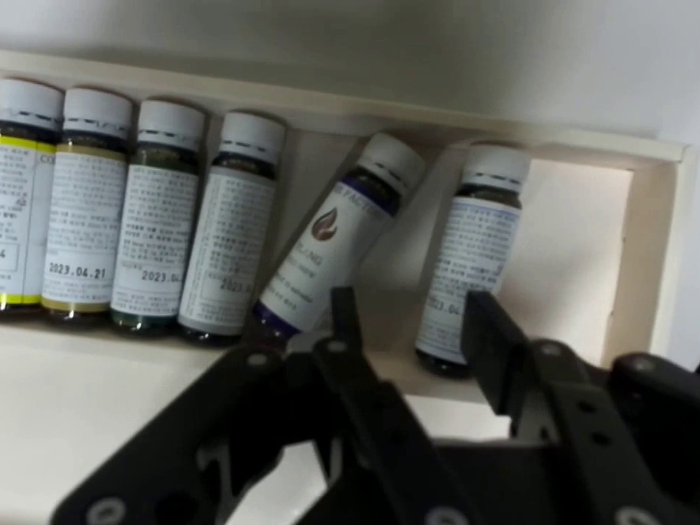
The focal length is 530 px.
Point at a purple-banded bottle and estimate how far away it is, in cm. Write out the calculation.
Pixel: (327, 247)
Edges: (272, 335), (405, 143)
Size in the image = sqrt((405 - 272)**2 + (335 - 143)**2) = 234 px
Real size ~ 7.8 cm
Distance from the camera = focal length * real size / size in the image = 530 * 7.8 / 234 = 17.7 cm
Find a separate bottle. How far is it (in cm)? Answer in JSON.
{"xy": [472, 247], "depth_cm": 17.7}
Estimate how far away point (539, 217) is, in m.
0.192
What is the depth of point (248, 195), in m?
0.177
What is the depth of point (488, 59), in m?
0.197
